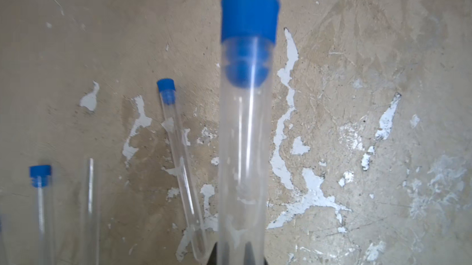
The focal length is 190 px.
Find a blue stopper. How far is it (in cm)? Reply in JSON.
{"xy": [42, 170], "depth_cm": 19.7}
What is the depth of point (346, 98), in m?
0.169
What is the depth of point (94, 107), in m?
0.207
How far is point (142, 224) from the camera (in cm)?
18.6
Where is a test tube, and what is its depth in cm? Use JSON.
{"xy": [172, 124], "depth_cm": 19.1}
